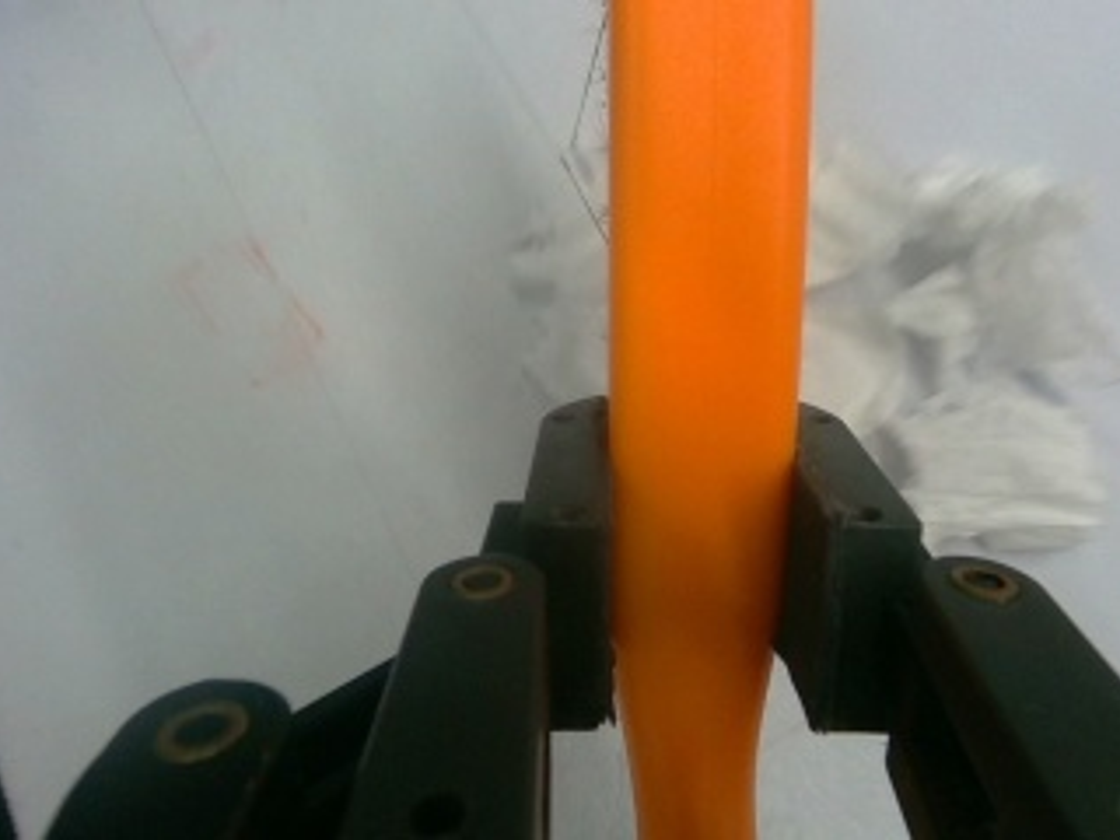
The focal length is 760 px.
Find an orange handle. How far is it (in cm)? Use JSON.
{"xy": [708, 61], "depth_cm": 7.8}
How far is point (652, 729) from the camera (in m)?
0.095
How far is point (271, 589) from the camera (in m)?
0.194
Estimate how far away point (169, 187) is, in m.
0.227
